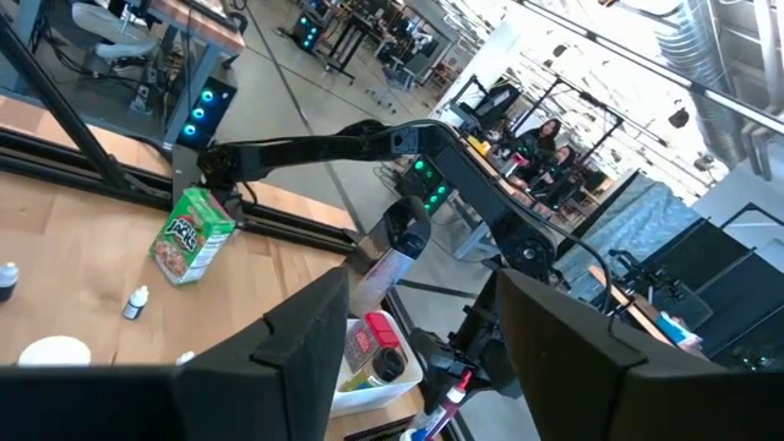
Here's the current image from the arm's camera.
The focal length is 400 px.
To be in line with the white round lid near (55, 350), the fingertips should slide 278 millimeters to the left.
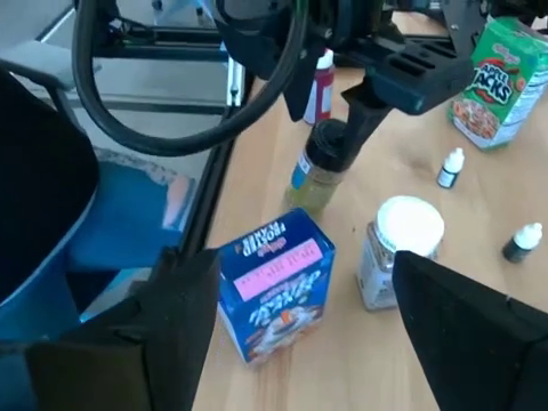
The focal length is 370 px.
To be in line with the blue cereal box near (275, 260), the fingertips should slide 10 millimeters to the left.
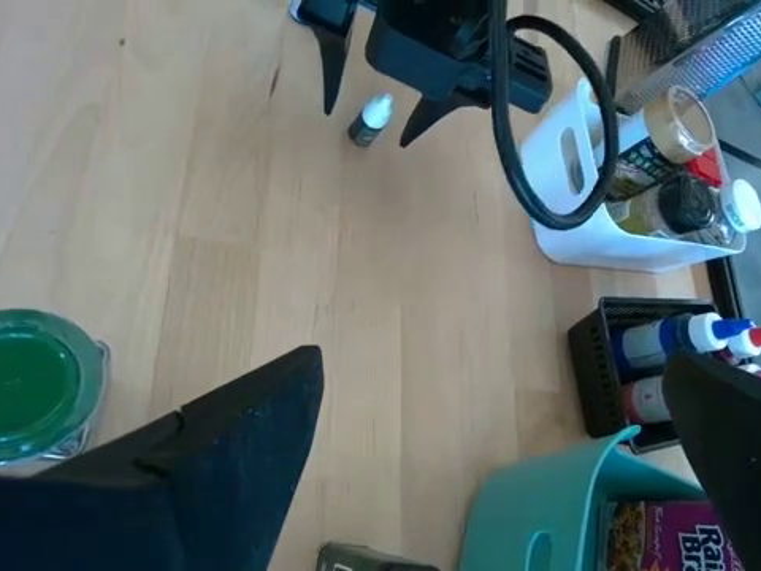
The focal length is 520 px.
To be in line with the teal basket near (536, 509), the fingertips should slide 34 millimeters to the right.
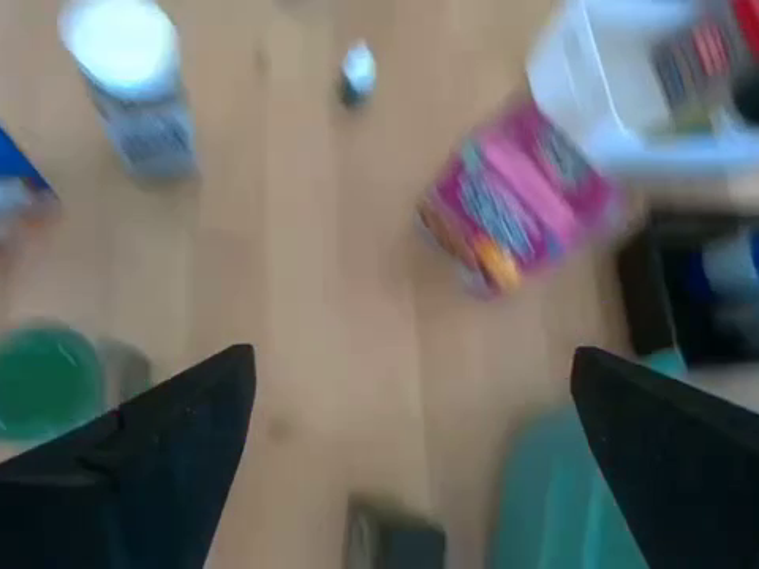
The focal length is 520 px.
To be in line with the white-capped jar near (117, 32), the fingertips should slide 122 millimeters to the left.
